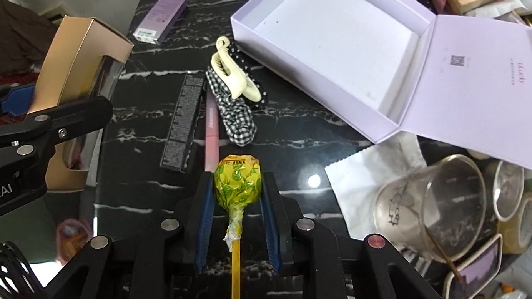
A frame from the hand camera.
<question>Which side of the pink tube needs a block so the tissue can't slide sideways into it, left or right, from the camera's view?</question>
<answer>right</answer>
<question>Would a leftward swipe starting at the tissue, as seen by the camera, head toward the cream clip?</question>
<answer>yes</answer>
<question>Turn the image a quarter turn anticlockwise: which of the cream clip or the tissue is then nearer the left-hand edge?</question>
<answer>the cream clip</answer>
